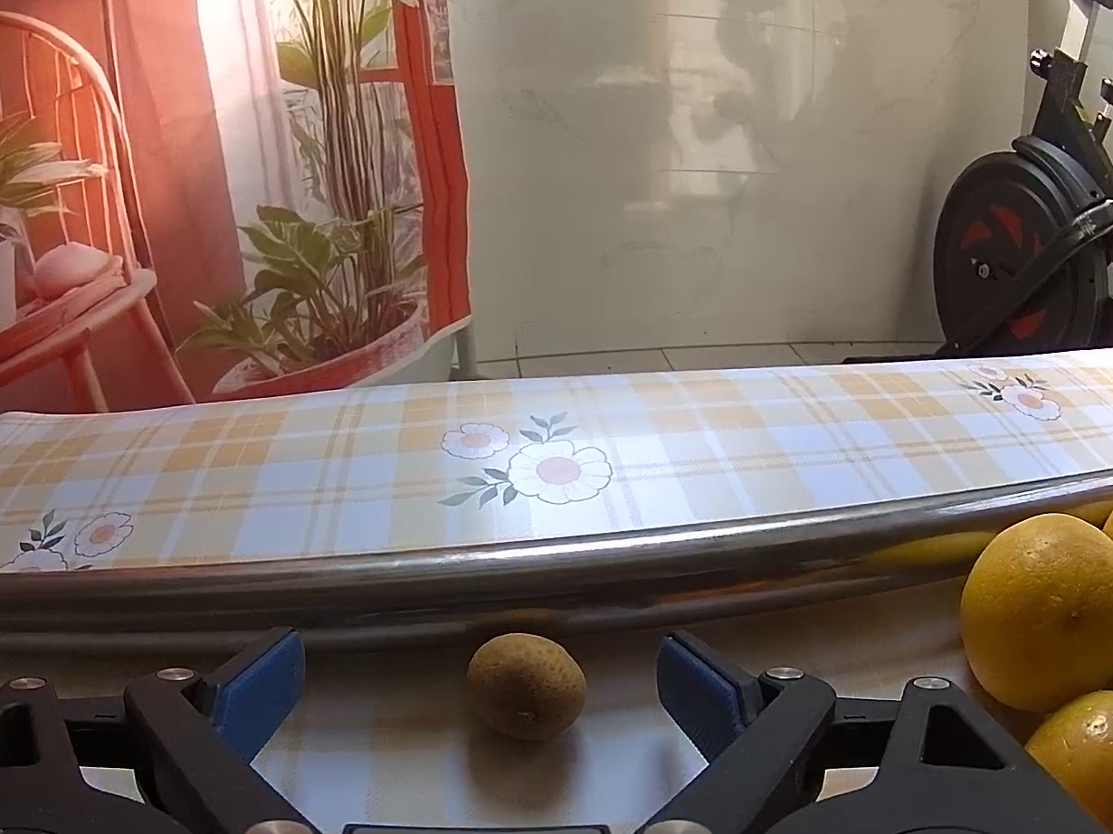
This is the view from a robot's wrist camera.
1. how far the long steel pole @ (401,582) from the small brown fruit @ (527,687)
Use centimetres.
Estimated: 4.5 cm.
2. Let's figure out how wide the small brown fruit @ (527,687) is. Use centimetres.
I'd estimate 2.9 cm.
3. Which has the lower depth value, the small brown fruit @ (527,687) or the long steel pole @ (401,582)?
That's the small brown fruit.
